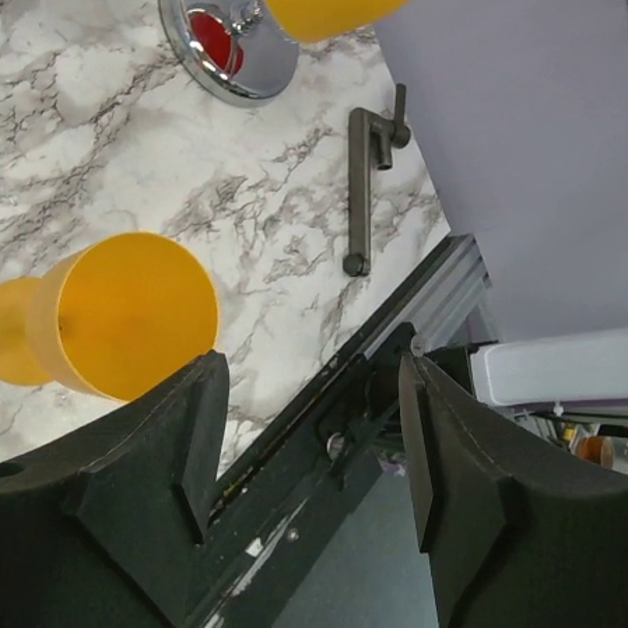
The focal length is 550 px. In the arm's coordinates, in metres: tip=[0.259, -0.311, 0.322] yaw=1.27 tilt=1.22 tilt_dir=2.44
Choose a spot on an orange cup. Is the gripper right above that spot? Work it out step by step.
Orange cup: at (123, 312)
Going straight down, the gripper lands at: (77, 378)
Gap right in the picture ~ 0.043 m
Gap up in the picture ~ 0.041 m
Picture right, in the arm's axes = (cos(yaw), sin(yaw)) = (cos(1.27), sin(1.27)) = (0.296, 0.955)
Picture up, in the arm's axes = (-sin(yaw), cos(yaw)) = (-0.955, 0.296)
Move = gap right * picture right + gap up * picture up = 0.043 * (0.296, 0.955) + 0.041 * (-0.955, 0.296) = (-0.026, 0.053) m
New position = tip + move = (0.259, -0.311) + (-0.026, 0.053) = (0.233, -0.258) m
Length of the move = sqrt((-0.026)**2 + 0.053**2) = 0.059 m
Lined up (within 0.02 m)? 0.059 >= 0.02, so no
